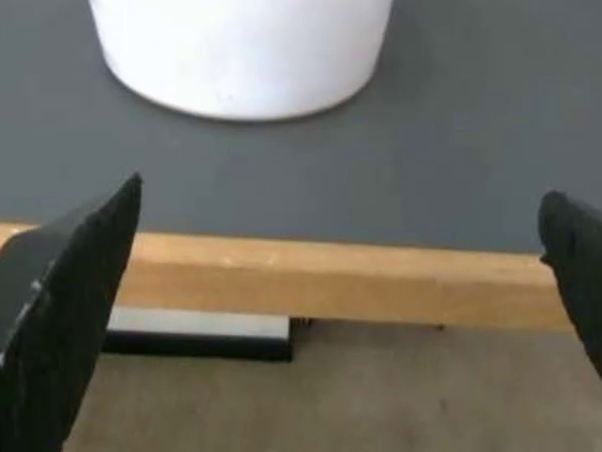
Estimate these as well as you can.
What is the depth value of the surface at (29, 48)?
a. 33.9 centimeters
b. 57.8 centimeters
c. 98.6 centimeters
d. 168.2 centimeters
a
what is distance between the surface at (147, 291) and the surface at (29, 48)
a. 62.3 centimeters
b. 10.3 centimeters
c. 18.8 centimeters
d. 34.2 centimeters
c
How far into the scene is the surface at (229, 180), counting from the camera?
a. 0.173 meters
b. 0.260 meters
b
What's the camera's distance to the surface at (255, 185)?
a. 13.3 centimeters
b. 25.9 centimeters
b
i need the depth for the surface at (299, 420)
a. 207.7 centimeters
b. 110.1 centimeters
b
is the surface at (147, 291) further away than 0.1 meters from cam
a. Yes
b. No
a
